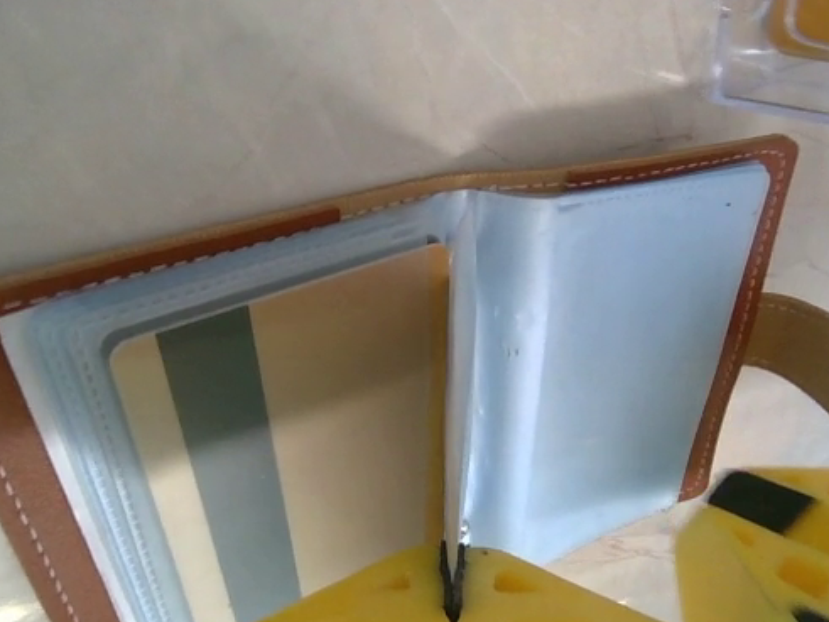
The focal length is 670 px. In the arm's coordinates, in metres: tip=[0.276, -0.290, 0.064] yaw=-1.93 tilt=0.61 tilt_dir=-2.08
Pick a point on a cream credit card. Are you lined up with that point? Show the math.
Cream credit card: pixel (340, 418)
Going straight down, the gripper lands at: (325, 433)
Error right in the picture ≈ 0.002 m
Error up in the picture ≈ 0.002 m
Picture right, in the arm's axes = (cos(yaw), sin(yaw)) = (cos(-1.93), sin(-1.93)) = (-0.352, -0.936)
Picture up, in the arm's axes = (-sin(yaw), cos(yaw)) = (0.936, -0.352)
Move = error right × picture right + error up × picture up = 0.002 × (-0.352, -0.936) + 0.002 × (0.936, -0.352) = (0.001, -0.003) m
New position = tip + move = (0.276, -0.290) + (0.001, -0.003) = (0.277, -0.293) m
Length of the move = √(0.001² + (-0.003)²) = 0.003 m
Lined up (within 0.02 m)? 0.003 < 0.02, so yes
